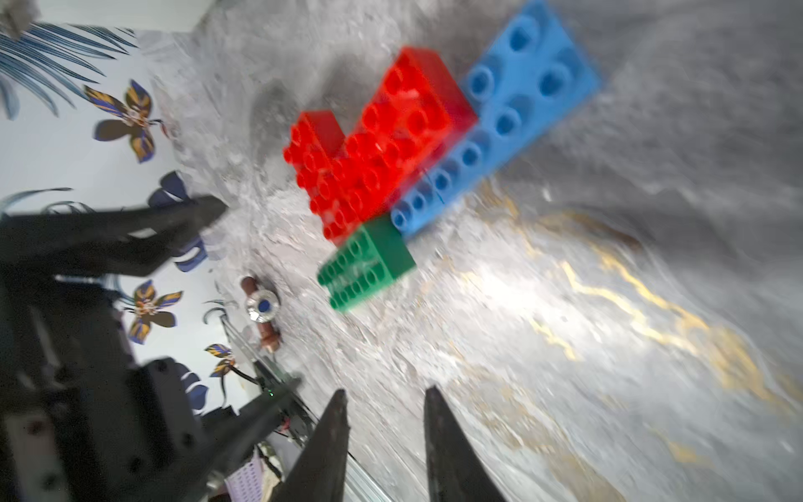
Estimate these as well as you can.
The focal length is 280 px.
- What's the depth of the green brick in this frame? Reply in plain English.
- Approximately 14.1 cm.
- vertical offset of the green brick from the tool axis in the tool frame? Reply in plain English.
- 1.9 cm up.
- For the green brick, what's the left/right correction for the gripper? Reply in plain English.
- 1.0 cm to the left to line up with the green brick.
